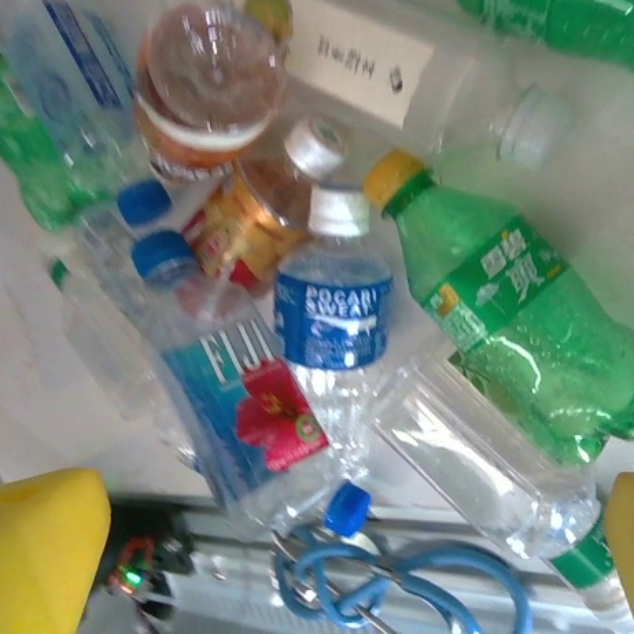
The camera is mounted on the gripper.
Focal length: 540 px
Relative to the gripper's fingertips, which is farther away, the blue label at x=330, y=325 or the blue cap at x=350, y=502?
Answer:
the blue cap
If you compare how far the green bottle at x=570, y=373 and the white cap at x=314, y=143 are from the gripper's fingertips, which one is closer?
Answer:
the green bottle
